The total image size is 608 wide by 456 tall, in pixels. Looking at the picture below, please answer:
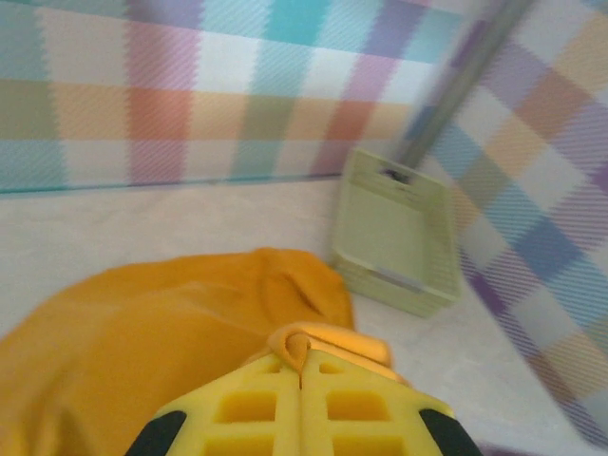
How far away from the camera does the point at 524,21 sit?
0.636 metres

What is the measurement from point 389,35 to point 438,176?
0.341m

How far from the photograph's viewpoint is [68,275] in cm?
47.4

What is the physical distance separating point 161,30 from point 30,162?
0.869 ft

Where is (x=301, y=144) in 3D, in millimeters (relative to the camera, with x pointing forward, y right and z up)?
(710, 6, 161)

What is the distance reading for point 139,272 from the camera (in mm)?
488

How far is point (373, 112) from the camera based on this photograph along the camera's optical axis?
724mm

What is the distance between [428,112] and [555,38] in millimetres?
244

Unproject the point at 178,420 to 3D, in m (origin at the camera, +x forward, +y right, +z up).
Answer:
(0.062, -0.020, -0.032)

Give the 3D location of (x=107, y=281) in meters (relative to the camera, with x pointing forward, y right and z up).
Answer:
(0.464, -0.239, -0.066)

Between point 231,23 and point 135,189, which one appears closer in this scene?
point 231,23

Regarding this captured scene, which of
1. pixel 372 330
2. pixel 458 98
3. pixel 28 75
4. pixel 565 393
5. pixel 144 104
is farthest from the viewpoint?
pixel 458 98

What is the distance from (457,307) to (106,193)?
2.019ft

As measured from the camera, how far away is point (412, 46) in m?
0.636

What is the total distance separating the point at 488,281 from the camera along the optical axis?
2.446ft

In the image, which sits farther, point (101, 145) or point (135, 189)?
point (135, 189)

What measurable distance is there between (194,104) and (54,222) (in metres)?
0.260

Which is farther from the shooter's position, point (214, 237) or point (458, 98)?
point (458, 98)

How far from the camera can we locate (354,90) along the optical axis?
66.1cm

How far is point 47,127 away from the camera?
0.495 metres

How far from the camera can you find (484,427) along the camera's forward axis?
1.703ft

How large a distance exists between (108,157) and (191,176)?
0.139 m

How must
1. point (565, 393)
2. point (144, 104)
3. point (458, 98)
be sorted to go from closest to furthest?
point (144, 104) → point (565, 393) → point (458, 98)
